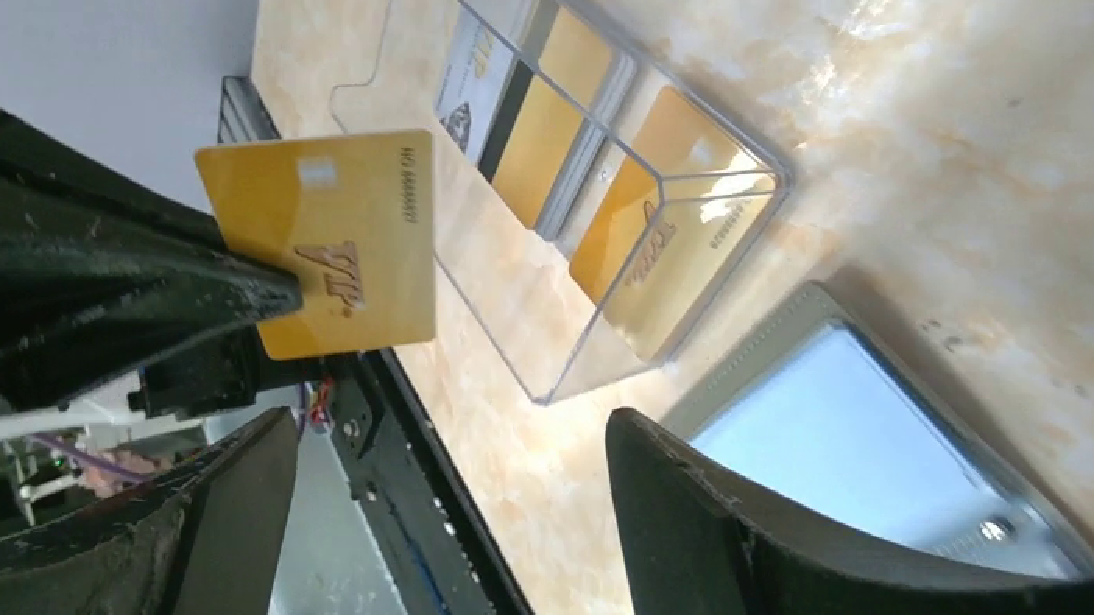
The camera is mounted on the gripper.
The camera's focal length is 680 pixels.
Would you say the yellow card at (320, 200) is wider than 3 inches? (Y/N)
N
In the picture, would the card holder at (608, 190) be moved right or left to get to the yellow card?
left
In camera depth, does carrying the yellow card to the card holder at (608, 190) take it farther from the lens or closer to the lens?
farther
